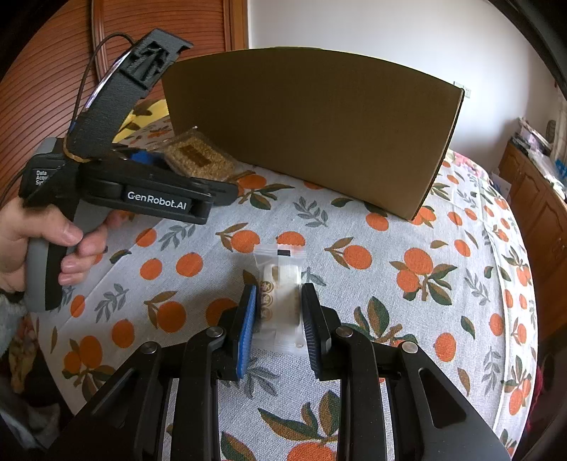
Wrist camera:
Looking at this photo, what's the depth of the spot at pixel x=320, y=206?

Approx. 182 mm

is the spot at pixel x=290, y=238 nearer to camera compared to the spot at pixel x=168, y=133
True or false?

True

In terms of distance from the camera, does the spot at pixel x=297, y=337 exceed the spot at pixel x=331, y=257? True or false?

False

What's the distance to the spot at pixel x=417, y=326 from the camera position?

Approx. 109 mm

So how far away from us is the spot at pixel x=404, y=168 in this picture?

Approx. 140 mm

